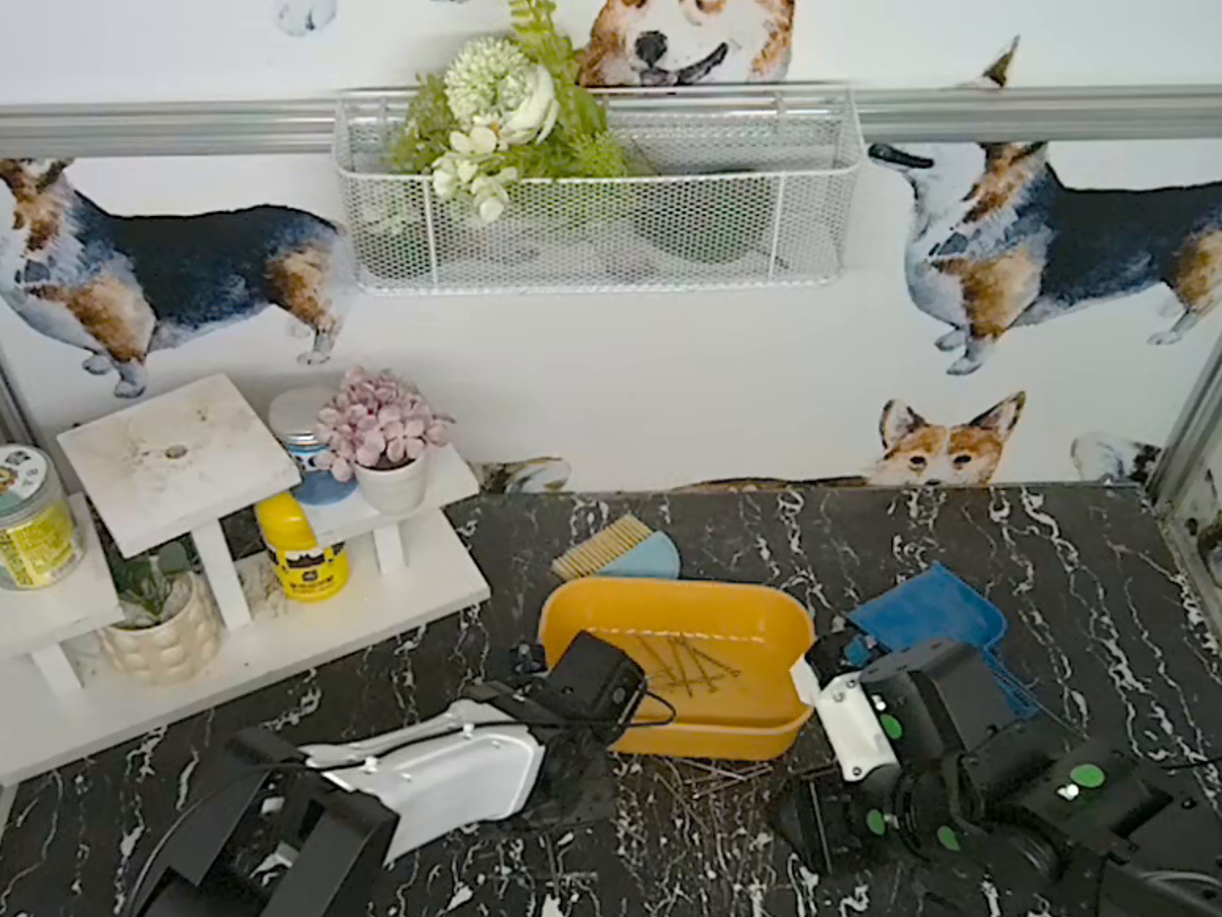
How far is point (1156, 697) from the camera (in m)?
1.082
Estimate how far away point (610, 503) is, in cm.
123.9
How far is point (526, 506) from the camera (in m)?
1.233
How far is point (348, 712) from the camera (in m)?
1.072
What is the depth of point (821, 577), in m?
1.178
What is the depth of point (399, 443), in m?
0.939
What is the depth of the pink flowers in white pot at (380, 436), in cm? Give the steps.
Edge pixels: (346, 484), (414, 387)
Real span ≈ 9.5 cm
Span in pixels = √((414 − 346)² + (484 − 387)²) = 118 px
Focal length ≈ 1180 px
Depth = focal length × real span ÷ span in pixels = 1180 × 9.5 ÷ 118 = 95.0 cm
